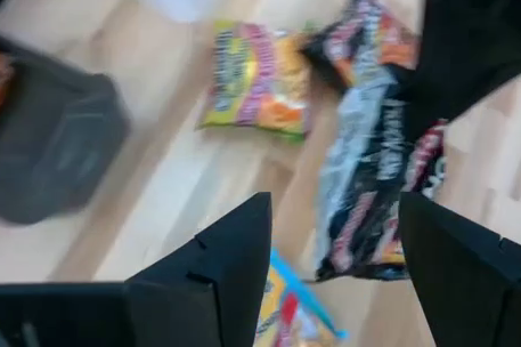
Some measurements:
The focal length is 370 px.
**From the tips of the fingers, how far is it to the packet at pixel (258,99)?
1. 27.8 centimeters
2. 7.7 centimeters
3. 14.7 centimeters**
1

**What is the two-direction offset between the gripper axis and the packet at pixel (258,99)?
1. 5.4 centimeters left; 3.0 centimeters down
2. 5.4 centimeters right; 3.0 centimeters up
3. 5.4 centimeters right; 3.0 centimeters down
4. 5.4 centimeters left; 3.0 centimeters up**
1

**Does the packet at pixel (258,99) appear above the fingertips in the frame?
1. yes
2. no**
1

